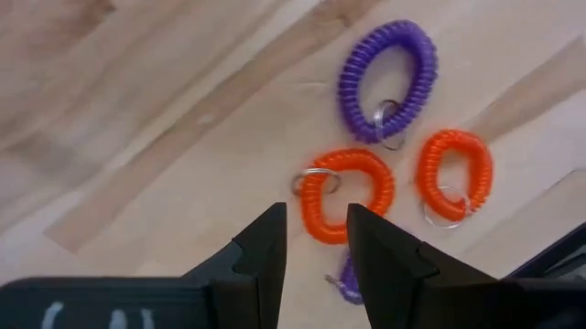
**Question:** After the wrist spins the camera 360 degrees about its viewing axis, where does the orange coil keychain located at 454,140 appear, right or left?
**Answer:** Right

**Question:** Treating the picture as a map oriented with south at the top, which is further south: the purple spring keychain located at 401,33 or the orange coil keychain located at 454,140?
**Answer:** The purple spring keychain

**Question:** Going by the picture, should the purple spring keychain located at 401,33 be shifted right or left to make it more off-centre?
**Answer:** Right

